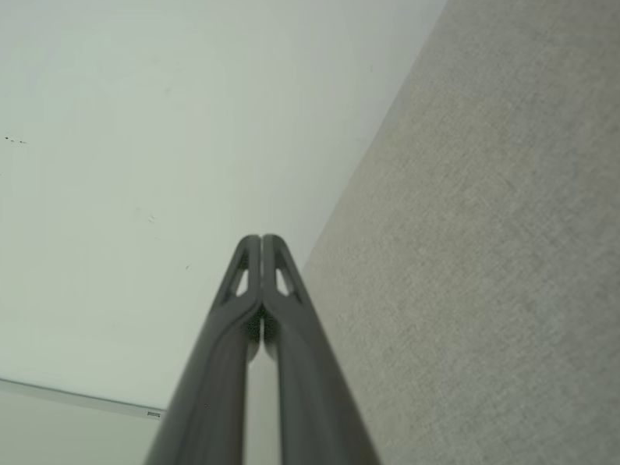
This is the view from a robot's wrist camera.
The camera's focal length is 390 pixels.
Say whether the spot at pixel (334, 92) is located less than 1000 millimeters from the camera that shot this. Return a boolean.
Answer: true
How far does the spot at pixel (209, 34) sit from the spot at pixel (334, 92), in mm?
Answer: 206
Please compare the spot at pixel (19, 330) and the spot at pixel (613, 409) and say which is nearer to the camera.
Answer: spot at pixel (613, 409)
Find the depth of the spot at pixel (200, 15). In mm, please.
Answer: 513
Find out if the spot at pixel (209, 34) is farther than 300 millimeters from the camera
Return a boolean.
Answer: true
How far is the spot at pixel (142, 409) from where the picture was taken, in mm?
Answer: 1065
